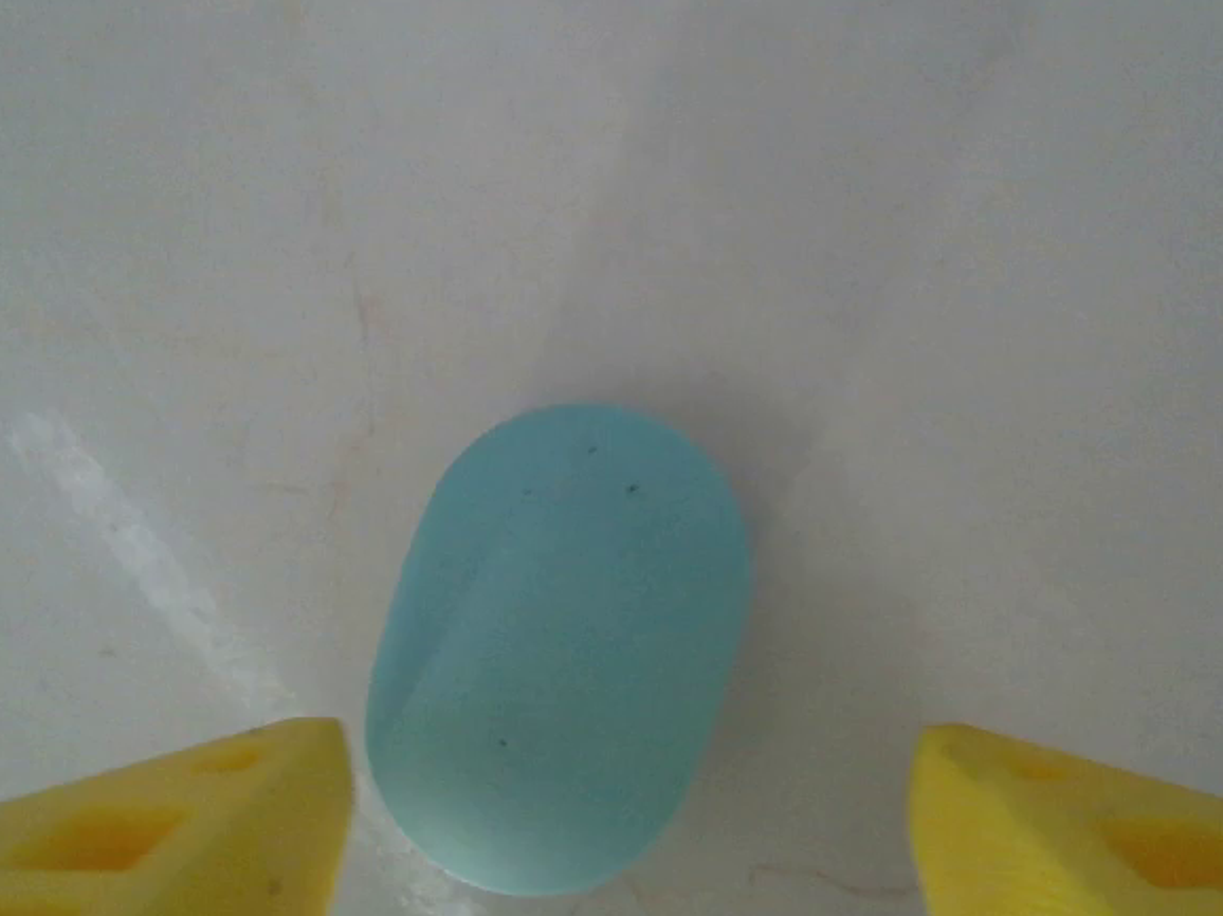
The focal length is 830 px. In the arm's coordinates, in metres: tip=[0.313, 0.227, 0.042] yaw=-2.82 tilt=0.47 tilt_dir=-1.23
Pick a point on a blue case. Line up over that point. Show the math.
Blue case: pixel (561, 678)
Spot straight below the gripper: (630, 751)
Offset right in the picture ≈ -0.008 m
Offset up in the picture ≈ 0.009 m
Picture right, in the arm's axes = (cos(yaw), sin(yaw)) = (cos(-2.82), sin(-2.82)) = (-0.949, -0.316)
Picture up, in the arm's axes = (-sin(yaw), cos(yaw)) = (0.316, -0.949)
Move = offset right × picture right + offset up × picture up = -0.008 × (-0.949, -0.316) + 0.009 × (0.316, -0.949) = (0.010, -0.006) m
Target = tip + move = (0.313, 0.227) + (0.010, -0.006) = (0.323, 0.221) m
Distance to move = √(0.010² + (-0.006)²) = 0.012 m
Lined up before moving (within 0.02 m)? 0.012 < 0.02, so yes
